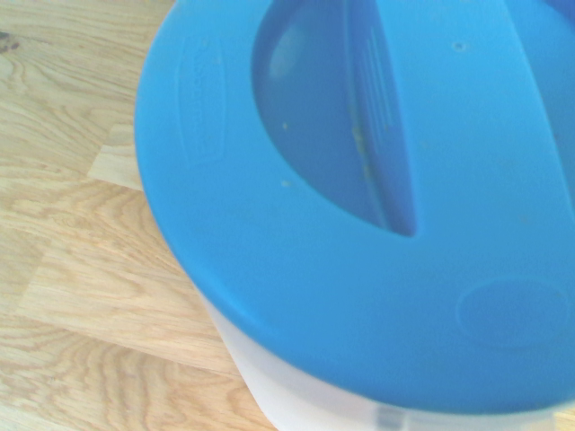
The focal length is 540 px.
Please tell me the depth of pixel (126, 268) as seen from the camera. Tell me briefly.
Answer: 41.7 cm.
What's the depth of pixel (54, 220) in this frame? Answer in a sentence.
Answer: Pixel (54, 220) sits about 43.3 cm away.
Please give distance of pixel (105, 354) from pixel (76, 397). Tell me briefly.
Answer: ~3.3 cm
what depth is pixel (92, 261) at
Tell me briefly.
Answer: 41.9 cm from the camera.
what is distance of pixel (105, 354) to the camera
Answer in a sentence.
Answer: It's about 39.0 cm away.
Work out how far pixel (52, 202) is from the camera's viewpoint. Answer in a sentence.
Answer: The camera is 44.0 cm from pixel (52, 202).
